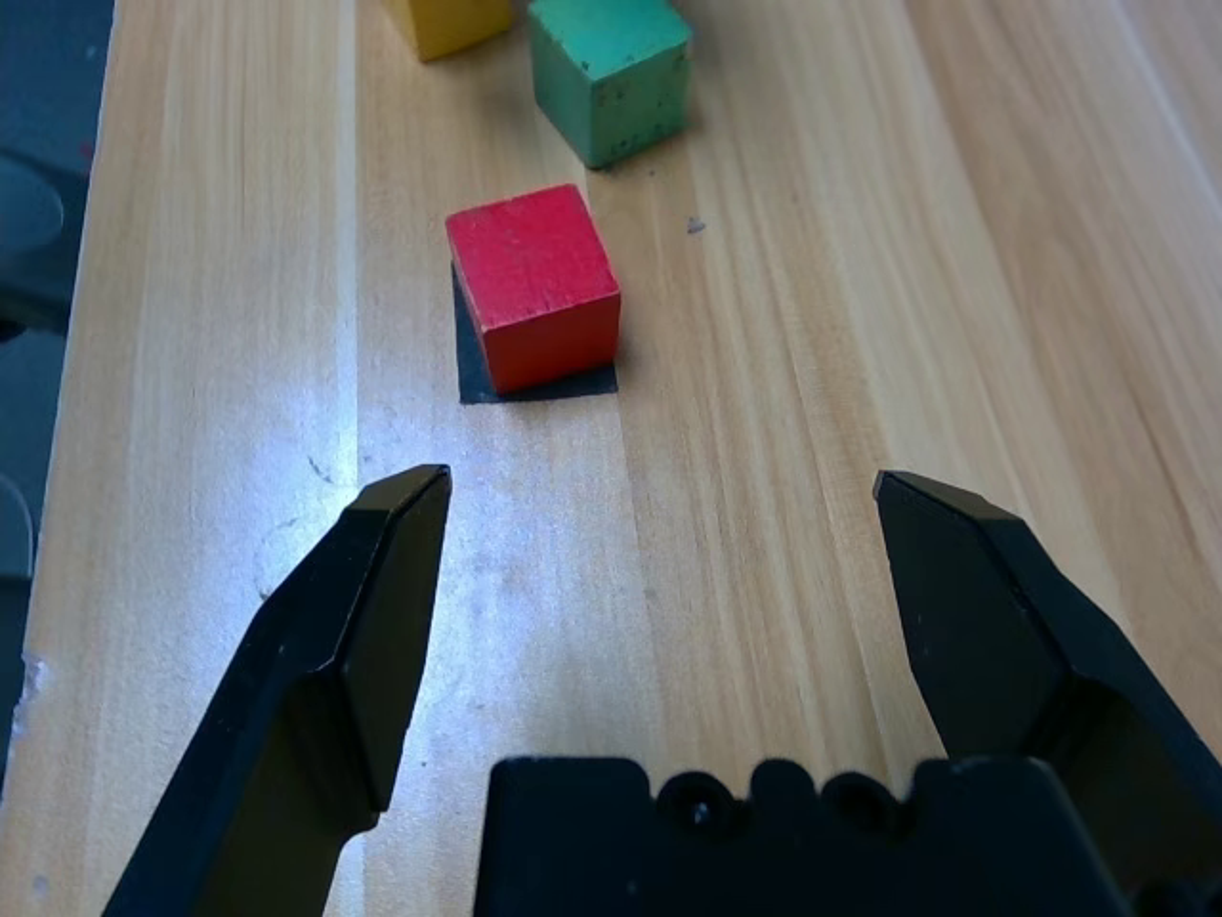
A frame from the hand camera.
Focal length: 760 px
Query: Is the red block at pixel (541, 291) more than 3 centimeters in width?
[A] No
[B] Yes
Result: [B] Yes
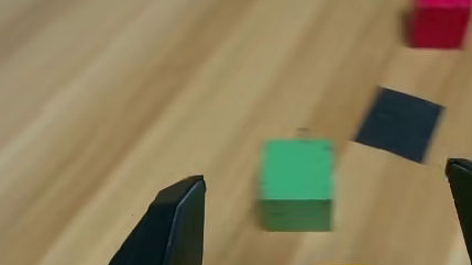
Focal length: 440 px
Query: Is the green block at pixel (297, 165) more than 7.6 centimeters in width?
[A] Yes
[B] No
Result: [B] No
